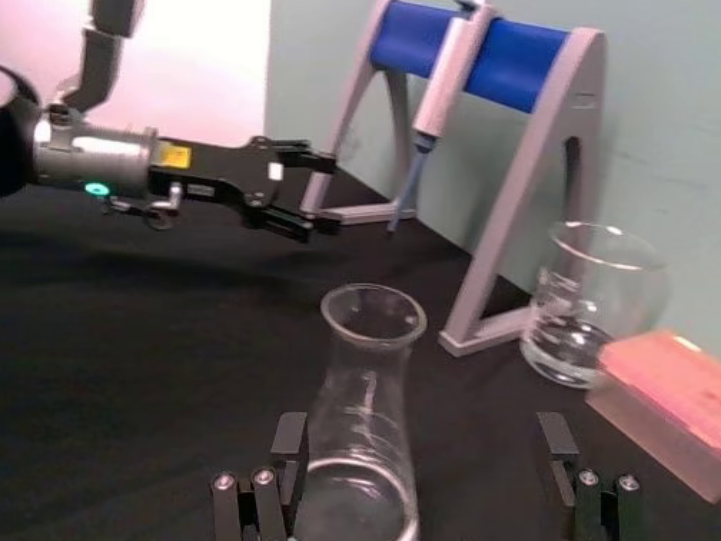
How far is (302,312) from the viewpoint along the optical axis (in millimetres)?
507

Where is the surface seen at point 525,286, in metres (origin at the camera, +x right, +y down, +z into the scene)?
(0.182, 0.018, 0.610)

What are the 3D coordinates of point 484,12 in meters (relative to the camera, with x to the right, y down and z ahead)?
(0.105, -0.220, 0.464)

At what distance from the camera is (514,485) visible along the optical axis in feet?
1.17

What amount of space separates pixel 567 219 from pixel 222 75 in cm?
83.9

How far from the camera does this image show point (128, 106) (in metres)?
1.07

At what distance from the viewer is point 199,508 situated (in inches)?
12.45

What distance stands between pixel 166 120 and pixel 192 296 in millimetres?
720

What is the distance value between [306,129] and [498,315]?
62.9 cm

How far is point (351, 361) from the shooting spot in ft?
0.78

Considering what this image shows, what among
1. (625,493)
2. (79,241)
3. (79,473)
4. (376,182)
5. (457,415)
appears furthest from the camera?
(376,182)

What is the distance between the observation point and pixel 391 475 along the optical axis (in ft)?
0.86

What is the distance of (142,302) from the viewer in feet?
1.61

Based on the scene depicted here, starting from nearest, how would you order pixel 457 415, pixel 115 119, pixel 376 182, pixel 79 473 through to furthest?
pixel 79 473, pixel 457 415, pixel 376 182, pixel 115 119

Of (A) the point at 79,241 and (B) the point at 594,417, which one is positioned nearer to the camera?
(B) the point at 594,417

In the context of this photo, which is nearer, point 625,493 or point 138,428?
point 625,493

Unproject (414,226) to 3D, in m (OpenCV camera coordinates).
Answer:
(0.071, -0.058, 0.737)

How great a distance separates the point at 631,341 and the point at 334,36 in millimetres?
685

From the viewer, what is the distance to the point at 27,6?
93.7 cm

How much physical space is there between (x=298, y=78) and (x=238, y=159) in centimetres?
63.3

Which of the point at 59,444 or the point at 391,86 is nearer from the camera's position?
the point at 59,444

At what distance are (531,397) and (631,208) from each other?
0.20 m

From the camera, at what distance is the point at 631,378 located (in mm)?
404
